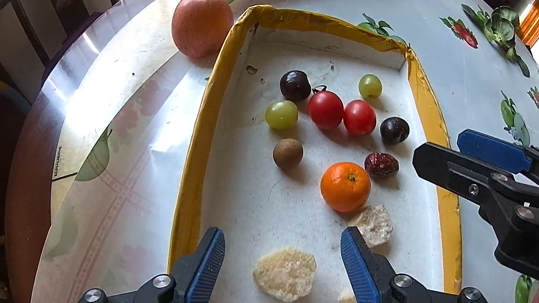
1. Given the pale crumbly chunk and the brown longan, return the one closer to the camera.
Going with the pale crumbly chunk.
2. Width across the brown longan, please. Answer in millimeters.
23 mm, roughly.
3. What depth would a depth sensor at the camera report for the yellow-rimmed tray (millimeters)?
145 mm, roughly.
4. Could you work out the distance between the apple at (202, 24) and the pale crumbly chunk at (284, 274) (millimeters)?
approx 219 mm
